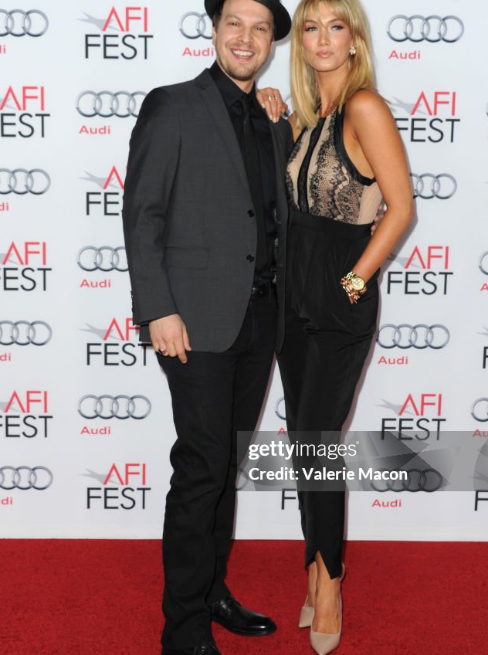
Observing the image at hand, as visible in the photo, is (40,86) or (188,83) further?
(40,86)

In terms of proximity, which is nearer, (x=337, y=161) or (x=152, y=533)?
(x=337, y=161)

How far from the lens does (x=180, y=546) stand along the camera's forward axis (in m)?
2.56

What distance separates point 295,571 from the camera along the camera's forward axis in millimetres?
3342

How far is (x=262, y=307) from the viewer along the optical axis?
2.66 metres

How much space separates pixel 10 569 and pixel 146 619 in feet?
2.47

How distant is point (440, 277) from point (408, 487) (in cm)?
102

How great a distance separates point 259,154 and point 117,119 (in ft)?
3.08

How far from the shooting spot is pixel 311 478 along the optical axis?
2.73m

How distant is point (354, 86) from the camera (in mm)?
2685

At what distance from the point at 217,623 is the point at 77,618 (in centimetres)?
52

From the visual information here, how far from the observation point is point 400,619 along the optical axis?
9.59ft

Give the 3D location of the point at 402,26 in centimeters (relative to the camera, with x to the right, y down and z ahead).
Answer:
(68, -128, 327)

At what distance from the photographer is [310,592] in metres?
2.86

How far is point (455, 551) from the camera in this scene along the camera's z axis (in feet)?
11.7

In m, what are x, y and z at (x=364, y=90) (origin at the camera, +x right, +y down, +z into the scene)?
(0.41, -0.80, 2.60)

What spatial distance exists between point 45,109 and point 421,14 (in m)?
1.66

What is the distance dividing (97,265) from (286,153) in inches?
43.2

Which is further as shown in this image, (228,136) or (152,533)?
(152,533)

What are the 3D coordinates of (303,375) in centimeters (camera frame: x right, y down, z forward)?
(21, 17, 274)

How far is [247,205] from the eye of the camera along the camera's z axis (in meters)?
2.53
